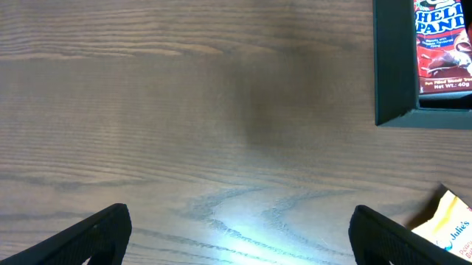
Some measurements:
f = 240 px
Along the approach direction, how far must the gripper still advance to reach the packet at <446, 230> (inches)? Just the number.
4.2

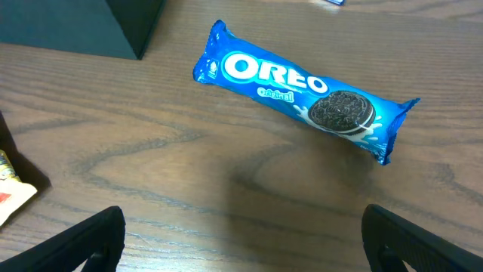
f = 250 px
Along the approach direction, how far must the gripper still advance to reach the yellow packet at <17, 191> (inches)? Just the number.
3.1

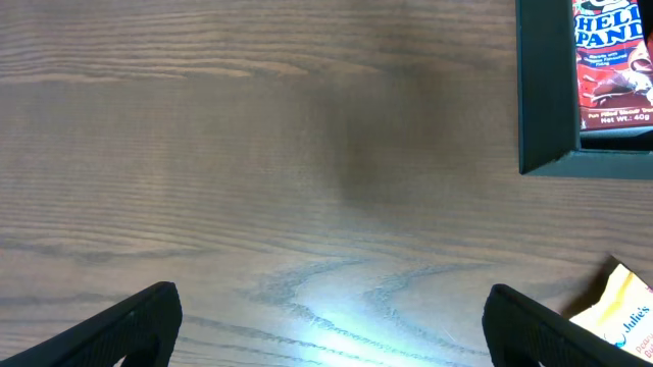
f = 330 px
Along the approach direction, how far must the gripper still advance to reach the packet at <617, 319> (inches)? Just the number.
4.2

